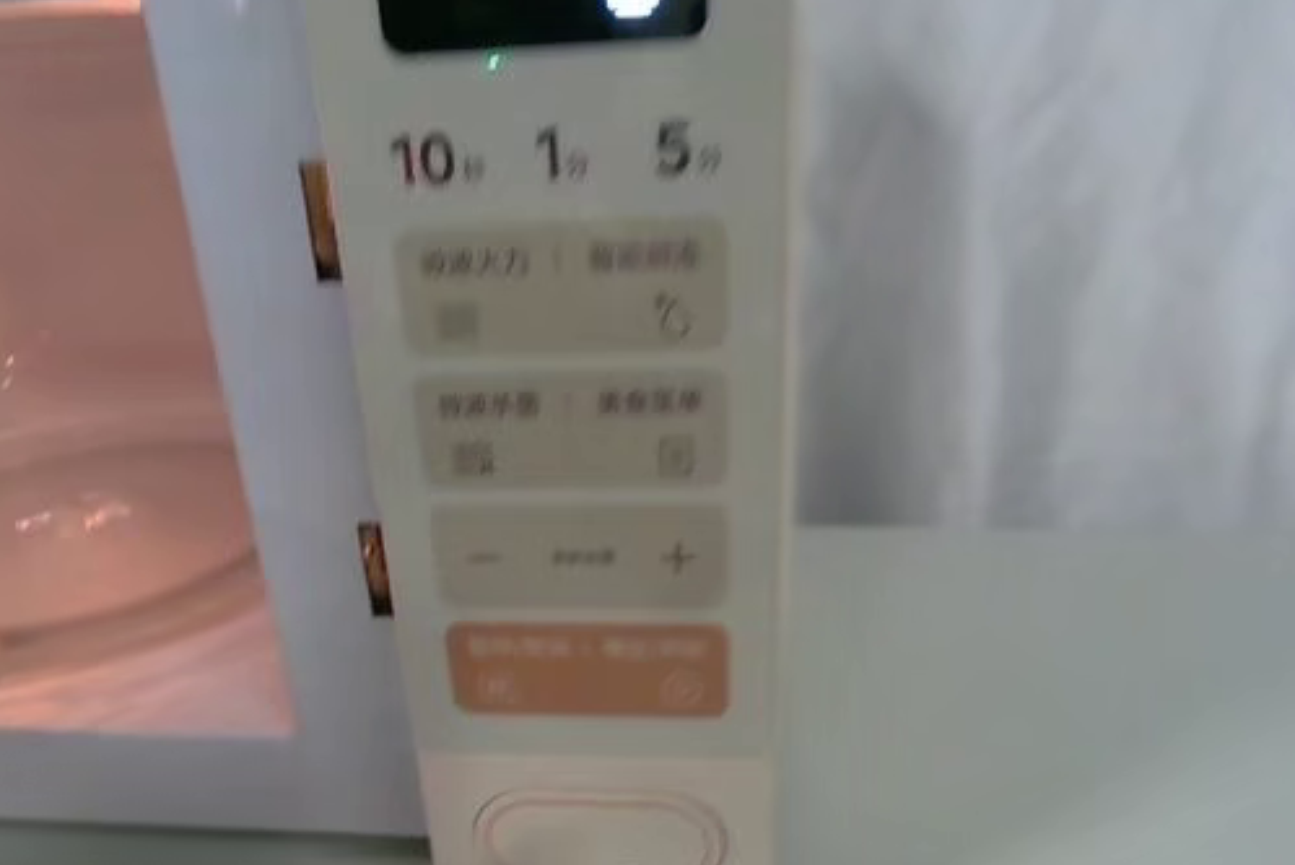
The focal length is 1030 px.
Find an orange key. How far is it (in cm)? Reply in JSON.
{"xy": [585, 671], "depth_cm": 21.5}
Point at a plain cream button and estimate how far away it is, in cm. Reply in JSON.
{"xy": [603, 837], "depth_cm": 23.5}
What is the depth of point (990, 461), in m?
0.542
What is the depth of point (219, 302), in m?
0.190
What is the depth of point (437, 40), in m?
0.165
